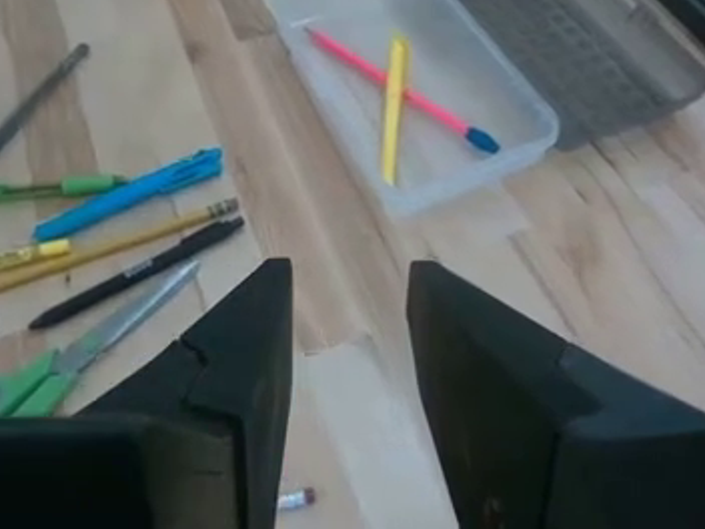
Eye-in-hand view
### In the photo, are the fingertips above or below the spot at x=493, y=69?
below

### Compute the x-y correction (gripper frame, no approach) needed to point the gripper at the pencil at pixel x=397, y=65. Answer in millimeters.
72 mm right, 43 mm down

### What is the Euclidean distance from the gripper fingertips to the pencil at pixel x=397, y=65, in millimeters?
roughly 409 mm

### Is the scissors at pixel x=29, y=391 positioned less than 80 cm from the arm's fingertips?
yes

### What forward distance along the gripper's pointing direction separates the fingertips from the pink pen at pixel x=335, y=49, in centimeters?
roughly 42.3 cm

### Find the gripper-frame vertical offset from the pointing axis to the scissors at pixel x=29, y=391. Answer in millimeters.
187 mm down

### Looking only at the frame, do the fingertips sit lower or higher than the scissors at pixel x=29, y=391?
higher

